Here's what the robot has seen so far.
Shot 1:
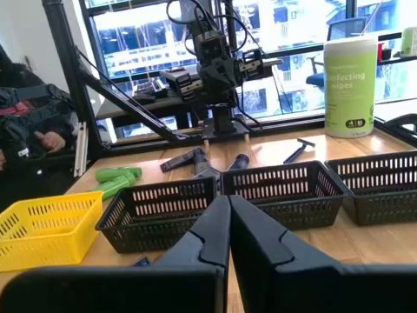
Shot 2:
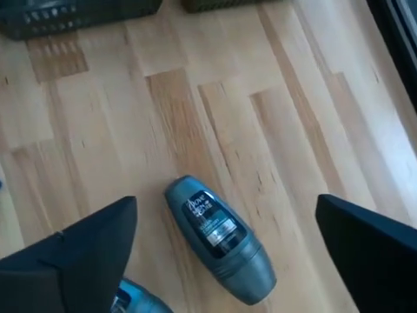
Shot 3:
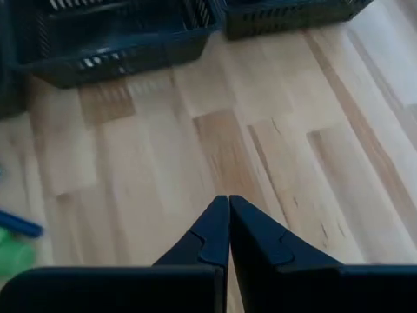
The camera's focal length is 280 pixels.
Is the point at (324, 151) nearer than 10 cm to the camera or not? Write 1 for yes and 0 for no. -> 0
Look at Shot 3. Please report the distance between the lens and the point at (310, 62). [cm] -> about 26.6 cm
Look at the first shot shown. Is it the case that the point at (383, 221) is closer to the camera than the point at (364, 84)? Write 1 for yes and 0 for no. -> 1
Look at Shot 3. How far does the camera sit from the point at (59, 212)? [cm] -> about 21.0 cm
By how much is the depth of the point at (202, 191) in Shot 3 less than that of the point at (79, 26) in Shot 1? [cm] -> 296.7 cm
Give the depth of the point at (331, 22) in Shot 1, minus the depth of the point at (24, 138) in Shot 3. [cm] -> 303.0 cm
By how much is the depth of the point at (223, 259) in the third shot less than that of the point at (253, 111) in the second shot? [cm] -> 20.9 cm
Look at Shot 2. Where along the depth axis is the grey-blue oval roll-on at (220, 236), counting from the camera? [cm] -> about 20.5 cm
